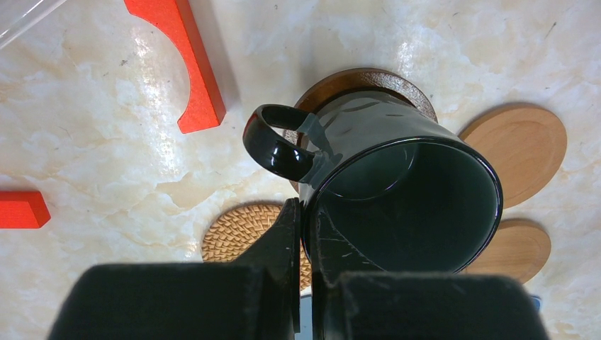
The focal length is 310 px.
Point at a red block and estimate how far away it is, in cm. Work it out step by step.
Position in the image: (23, 210)
Endpoints: (25, 192), (25, 228)
Span in pixels = 228 - 192 = 36 px
Real span ≈ 2.7 cm
Distance from the camera = focal length · real span / span in pixels = 310 · 2.7 / 36 = 23.2 cm
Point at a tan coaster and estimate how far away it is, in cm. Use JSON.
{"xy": [516, 134], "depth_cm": 22.2}
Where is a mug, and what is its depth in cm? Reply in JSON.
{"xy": [401, 196], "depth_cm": 20.0}
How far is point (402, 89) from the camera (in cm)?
19.9
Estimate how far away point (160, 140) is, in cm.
21.1
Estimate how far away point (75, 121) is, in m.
0.20
